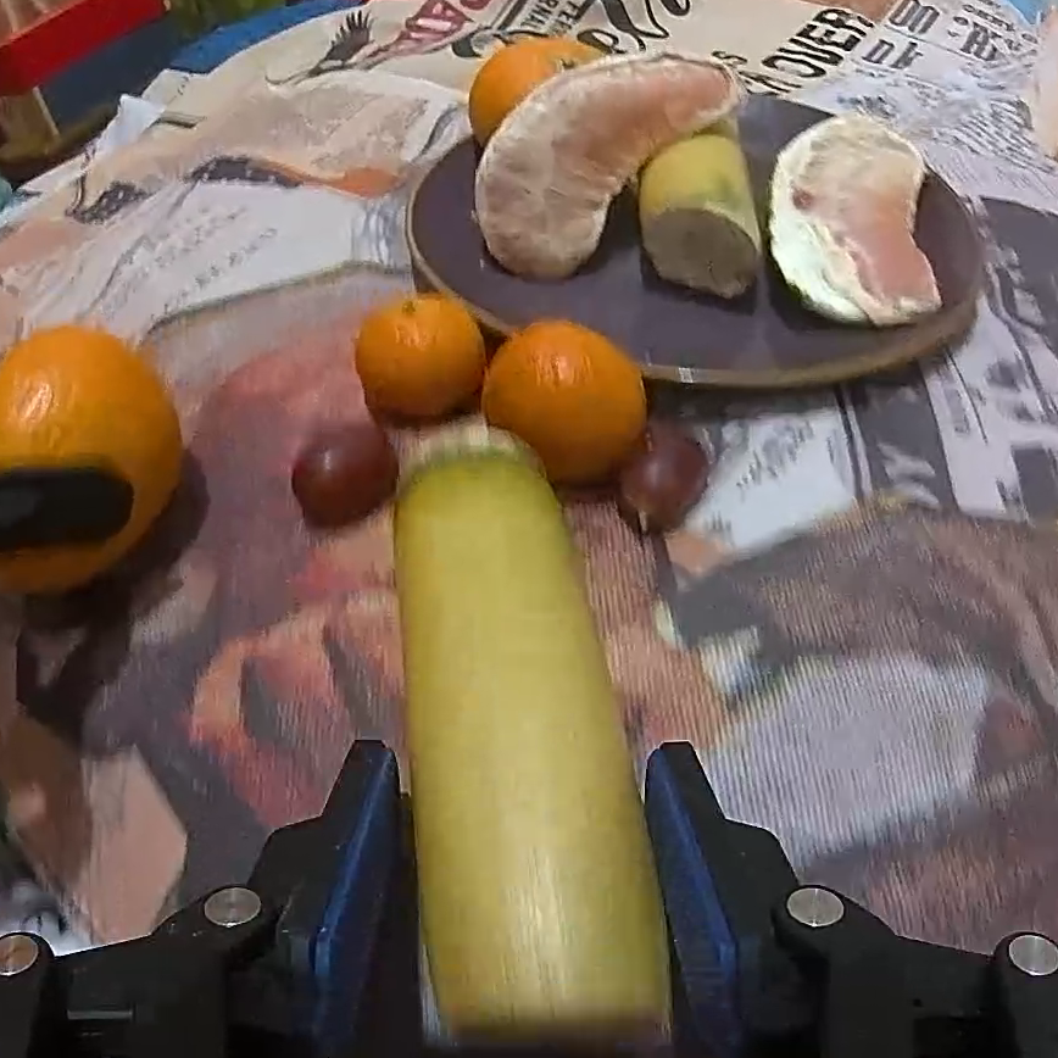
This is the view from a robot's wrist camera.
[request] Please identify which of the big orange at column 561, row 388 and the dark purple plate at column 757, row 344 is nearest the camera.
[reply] big orange
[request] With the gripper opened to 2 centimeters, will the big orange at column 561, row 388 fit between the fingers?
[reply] nope
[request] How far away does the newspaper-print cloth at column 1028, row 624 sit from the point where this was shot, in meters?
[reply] 0.143
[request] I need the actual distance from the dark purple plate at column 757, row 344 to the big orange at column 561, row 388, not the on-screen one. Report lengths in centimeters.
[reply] 7.4
